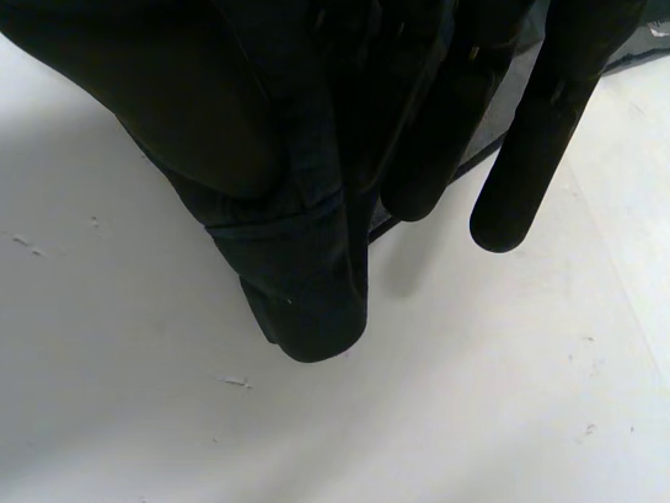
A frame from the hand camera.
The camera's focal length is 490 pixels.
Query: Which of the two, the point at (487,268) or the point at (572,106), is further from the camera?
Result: The point at (487,268)
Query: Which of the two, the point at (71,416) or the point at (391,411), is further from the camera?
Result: The point at (391,411)
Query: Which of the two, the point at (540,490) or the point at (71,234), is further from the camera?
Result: The point at (540,490)
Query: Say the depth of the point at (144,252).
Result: Around 13.4 centimetres
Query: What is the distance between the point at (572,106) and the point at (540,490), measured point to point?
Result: Around 13.0 centimetres
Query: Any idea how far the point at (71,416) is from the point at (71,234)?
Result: Around 4.6 centimetres
